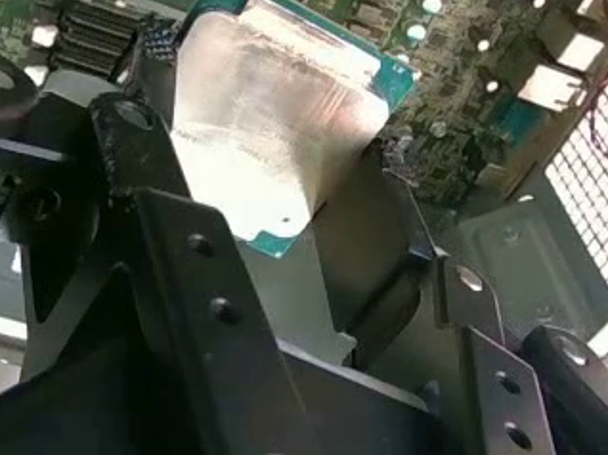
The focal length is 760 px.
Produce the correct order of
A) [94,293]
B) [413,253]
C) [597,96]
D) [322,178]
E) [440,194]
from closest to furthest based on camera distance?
[94,293] < [413,253] < [322,178] < [597,96] < [440,194]

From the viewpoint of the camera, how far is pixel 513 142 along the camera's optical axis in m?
0.367

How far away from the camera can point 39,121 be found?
103 mm

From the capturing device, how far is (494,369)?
9.7 centimetres

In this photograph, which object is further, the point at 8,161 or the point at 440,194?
the point at 440,194

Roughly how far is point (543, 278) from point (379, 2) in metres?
0.131

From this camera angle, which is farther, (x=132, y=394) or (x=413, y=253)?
(x=413, y=253)

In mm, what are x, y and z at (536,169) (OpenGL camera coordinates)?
(102, 27, -351)

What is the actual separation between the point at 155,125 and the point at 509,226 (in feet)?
0.823

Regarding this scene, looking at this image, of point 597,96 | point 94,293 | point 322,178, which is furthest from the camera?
point 597,96

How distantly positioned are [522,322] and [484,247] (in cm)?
4.5

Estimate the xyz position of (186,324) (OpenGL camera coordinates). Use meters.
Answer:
(-0.011, -0.009, -0.074)

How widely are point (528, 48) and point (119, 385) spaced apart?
29.9 centimetres

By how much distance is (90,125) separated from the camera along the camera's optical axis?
104 mm

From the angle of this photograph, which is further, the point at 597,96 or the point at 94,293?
the point at 597,96

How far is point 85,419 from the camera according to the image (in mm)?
69

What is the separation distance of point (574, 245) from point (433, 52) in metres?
0.102

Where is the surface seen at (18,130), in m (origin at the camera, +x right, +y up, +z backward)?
(-0.038, 0.013, -0.097)

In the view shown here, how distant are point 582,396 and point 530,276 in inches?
8.24

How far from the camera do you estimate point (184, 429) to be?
0.067 m

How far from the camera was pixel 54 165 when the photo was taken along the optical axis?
3.98 inches

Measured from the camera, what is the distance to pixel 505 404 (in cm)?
9.2

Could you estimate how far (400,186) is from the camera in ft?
0.463
